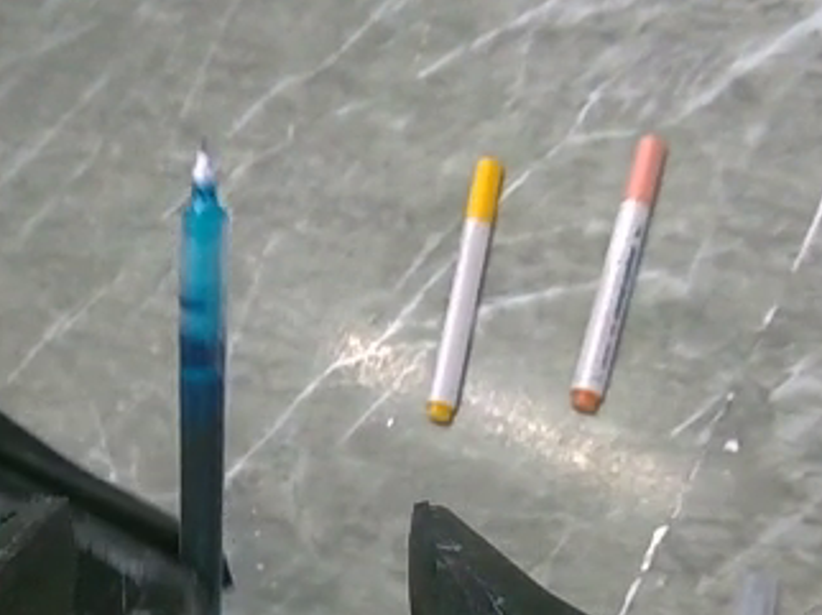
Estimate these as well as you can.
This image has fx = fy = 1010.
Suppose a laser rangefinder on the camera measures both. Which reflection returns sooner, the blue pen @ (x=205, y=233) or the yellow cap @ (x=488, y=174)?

the blue pen

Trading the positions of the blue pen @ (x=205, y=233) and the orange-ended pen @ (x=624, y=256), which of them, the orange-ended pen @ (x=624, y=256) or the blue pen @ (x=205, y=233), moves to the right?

the blue pen

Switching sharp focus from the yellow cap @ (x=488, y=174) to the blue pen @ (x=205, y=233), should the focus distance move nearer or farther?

nearer

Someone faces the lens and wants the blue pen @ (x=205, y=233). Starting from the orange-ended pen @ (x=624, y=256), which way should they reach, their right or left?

right

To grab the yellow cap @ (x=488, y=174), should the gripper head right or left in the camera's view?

right

